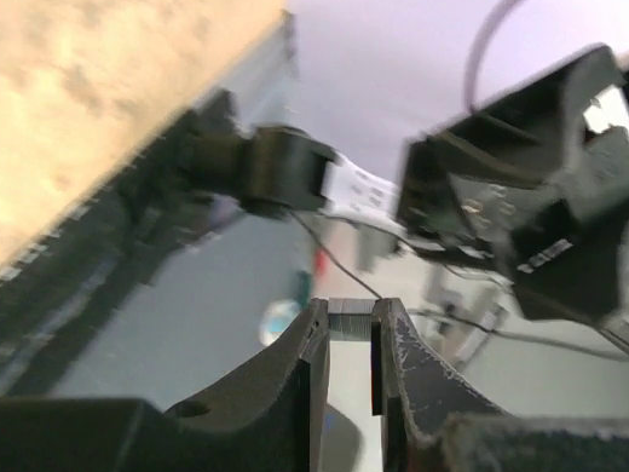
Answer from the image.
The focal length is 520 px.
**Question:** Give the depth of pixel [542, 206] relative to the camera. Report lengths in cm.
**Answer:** 25.6

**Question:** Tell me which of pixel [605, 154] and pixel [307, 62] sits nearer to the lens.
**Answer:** pixel [605, 154]

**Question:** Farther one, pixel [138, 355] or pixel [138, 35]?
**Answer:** pixel [138, 355]

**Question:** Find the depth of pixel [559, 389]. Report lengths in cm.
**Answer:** 284.2

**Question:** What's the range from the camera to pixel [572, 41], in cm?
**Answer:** 60.9

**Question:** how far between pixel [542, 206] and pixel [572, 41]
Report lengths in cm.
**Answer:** 47.0

